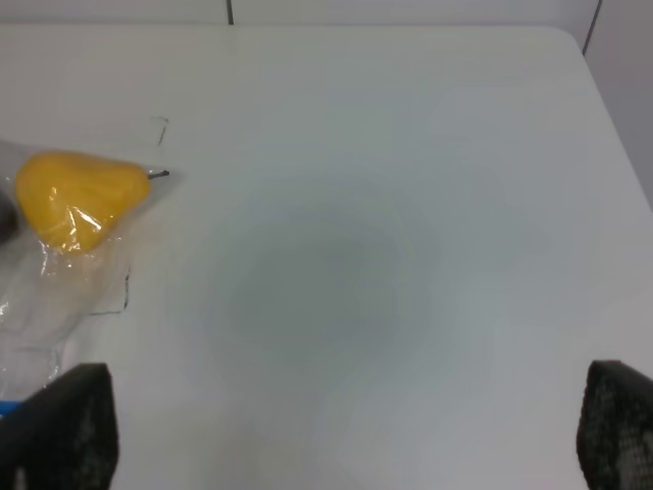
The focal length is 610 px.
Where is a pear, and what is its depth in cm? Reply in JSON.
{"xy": [77, 197], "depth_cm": 48.6}
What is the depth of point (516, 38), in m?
0.689
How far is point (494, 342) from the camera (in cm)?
43.3
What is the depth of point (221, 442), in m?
0.391
